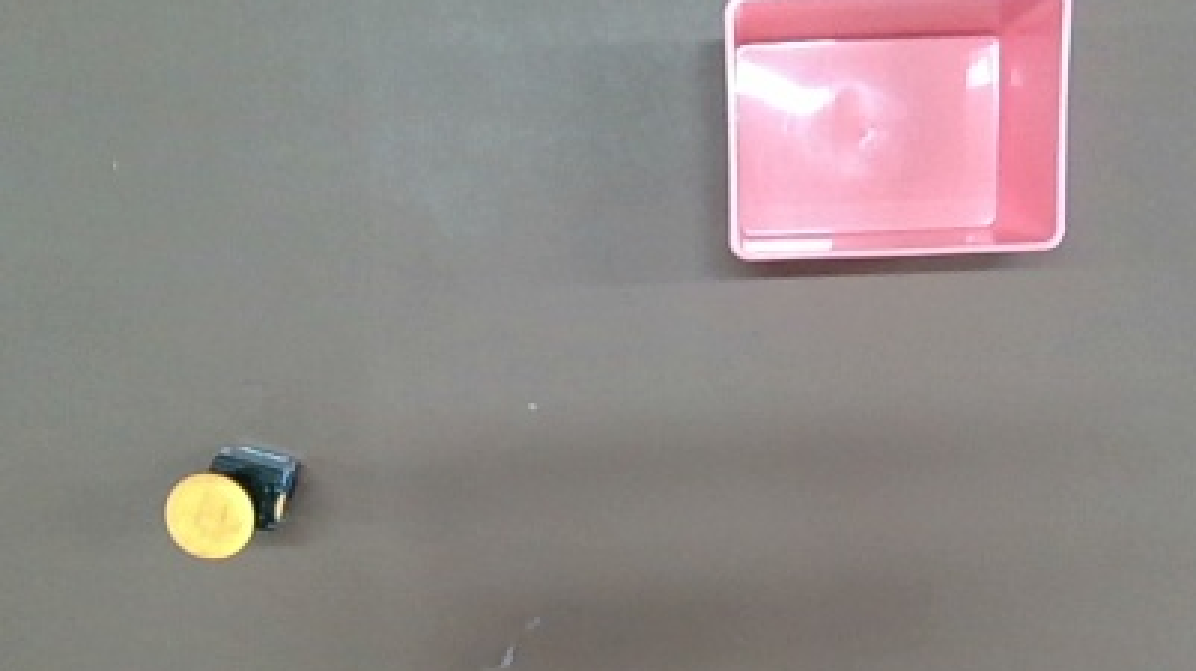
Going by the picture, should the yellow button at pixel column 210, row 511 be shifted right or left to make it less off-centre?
right
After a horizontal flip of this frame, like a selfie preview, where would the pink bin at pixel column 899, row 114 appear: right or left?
left
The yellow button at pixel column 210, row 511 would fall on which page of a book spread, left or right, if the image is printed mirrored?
right
